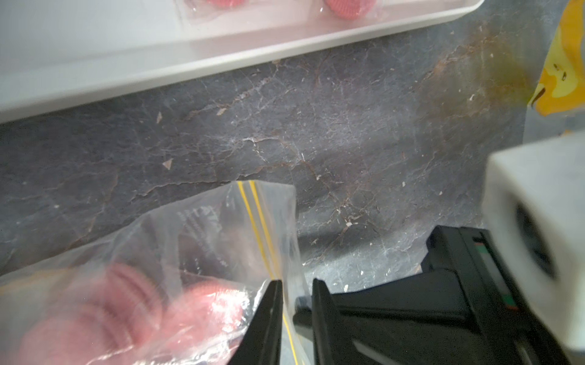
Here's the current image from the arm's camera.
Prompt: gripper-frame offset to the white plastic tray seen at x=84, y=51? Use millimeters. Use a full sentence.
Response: For the tool tip to get to the white plastic tray, move it 99 mm to the left, 94 mm up and 48 mm forward.

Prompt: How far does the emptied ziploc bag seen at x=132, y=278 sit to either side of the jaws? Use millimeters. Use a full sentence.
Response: Centering the tool tip on the emptied ziploc bag seen at x=132, y=278 calls for a sideways translation of 85 mm to the left.

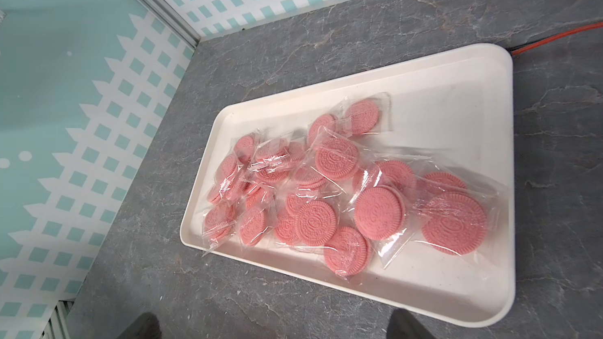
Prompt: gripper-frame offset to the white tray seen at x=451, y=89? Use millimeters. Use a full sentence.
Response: For the tool tip to get to the white tray, move it 179 mm to the right, 41 mm up and 219 mm forward.

